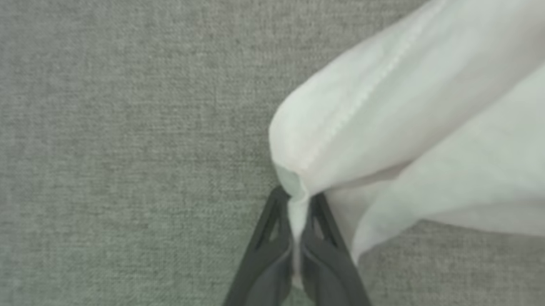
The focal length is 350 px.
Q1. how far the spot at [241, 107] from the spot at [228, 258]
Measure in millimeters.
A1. Just about 45 millimeters.

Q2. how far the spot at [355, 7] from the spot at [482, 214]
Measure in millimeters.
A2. Just about 69 millimeters.

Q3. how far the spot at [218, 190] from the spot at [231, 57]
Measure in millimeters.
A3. Just about 40 millimeters.

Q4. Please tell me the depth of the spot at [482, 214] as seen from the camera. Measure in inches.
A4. The depth is 3.6 inches.

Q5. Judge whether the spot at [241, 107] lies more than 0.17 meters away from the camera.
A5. No

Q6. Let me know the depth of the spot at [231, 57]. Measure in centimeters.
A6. Its depth is about 10.7 centimeters.

